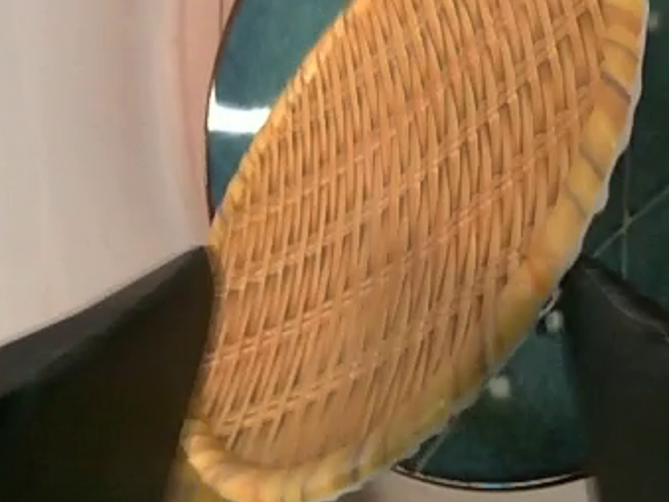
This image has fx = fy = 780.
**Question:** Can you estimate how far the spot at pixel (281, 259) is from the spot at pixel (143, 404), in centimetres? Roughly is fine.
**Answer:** Best guess: 10 cm.

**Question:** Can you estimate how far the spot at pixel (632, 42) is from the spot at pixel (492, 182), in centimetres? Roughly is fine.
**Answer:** Best guess: 4 cm.

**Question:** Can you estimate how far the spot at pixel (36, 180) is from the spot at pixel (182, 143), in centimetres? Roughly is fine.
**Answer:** Best guess: 13 cm.

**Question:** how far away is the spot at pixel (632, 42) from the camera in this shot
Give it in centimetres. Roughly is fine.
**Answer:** 14 cm from the camera.

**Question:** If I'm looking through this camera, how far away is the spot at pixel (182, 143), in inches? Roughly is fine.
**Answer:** 15 in or so.

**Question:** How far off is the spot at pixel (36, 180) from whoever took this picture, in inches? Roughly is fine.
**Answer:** Around 18 in.

